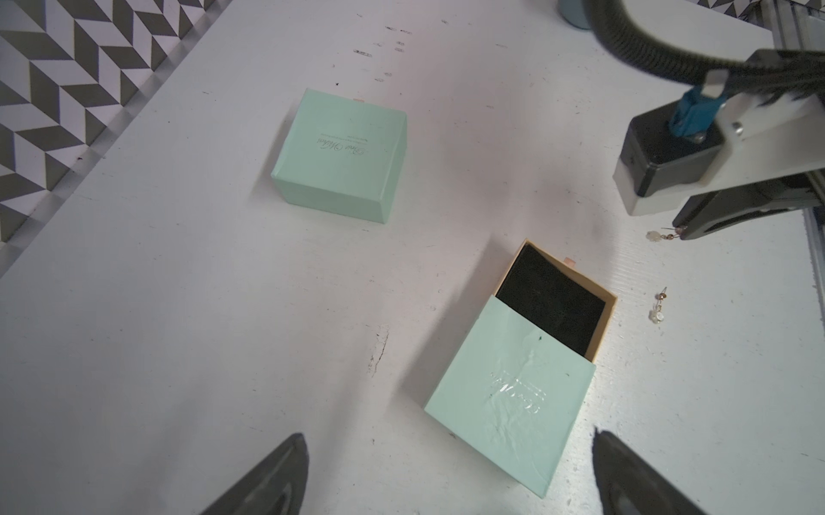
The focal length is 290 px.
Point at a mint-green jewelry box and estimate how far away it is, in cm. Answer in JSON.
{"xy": [336, 170], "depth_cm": 23.4}
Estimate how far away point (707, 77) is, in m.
0.110
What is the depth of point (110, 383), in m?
0.206
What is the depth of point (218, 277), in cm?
23.7
